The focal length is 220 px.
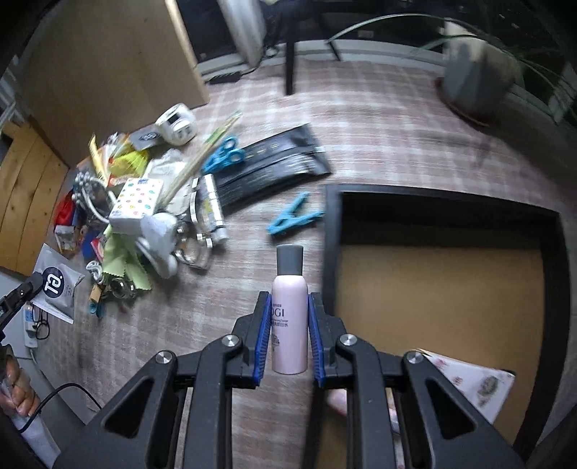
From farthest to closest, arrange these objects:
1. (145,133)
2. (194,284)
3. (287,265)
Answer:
(145,133)
(194,284)
(287,265)

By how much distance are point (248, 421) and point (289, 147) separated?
0.960 feet

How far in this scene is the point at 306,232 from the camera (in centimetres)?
21.1

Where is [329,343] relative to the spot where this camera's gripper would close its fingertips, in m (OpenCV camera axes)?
(0.015, 0.003, -0.051)

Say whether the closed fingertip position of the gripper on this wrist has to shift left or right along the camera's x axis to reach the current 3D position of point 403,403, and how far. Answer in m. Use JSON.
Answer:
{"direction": "right", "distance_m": 0.039}

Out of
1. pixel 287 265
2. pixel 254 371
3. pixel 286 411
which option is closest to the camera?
pixel 254 371

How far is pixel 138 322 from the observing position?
0.690 feet

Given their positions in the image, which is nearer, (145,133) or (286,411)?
(286,411)

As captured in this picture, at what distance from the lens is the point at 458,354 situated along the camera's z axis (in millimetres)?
144

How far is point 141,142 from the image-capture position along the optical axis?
27.0cm

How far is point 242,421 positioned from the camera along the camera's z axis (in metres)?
0.16

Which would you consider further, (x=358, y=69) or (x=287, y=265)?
(x=358, y=69)

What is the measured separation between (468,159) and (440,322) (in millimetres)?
208

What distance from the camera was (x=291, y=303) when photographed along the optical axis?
0.11m

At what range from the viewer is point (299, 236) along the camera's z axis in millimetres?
211

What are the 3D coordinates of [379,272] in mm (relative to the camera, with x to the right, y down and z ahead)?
(80, 27, 184)

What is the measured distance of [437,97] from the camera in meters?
0.24

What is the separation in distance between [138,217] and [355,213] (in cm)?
21.8

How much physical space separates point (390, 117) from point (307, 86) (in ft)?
0.45

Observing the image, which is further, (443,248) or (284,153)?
(284,153)

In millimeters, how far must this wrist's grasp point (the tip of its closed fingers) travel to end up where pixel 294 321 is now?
21

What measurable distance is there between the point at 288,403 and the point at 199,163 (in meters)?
0.29

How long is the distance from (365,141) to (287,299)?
0.696ft

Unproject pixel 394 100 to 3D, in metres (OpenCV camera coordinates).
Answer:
(0.153, -0.205, 0.248)

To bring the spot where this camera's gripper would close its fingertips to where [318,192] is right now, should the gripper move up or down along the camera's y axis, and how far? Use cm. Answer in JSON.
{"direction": "up", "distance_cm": 8.7}

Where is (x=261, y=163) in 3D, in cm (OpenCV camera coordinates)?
(-3.0, -8.5, 23.0)

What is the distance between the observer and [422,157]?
21.4 cm
